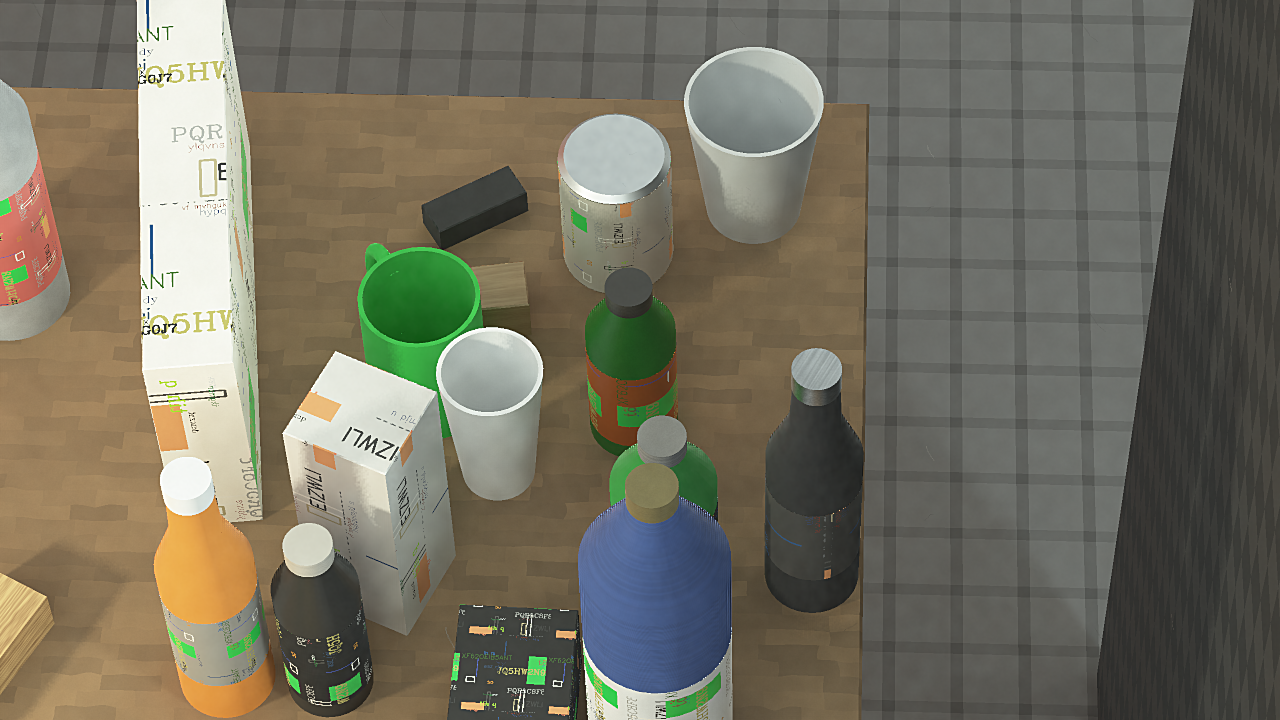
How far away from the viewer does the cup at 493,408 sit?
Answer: ~2.6 m.
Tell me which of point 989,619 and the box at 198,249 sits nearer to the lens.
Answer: The box at 198,249.
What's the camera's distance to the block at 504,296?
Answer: ~2.6 m.
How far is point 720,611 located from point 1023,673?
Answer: ~1.2 m.
